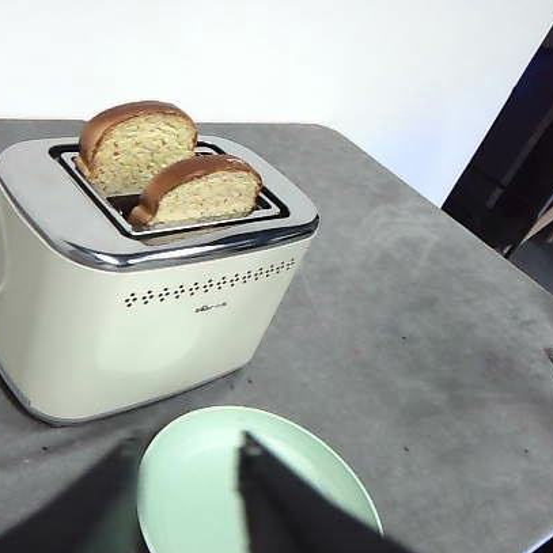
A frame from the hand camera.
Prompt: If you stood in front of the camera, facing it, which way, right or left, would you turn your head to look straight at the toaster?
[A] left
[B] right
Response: [B]

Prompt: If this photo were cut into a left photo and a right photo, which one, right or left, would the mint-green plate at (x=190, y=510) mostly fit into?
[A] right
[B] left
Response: [B]

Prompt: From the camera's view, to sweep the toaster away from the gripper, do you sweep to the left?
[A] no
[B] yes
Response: [B]

